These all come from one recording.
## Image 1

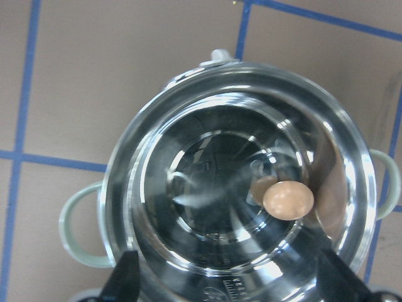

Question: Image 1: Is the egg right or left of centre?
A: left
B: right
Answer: B

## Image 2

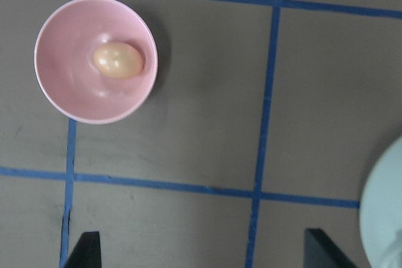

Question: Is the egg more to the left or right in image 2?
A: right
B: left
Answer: B

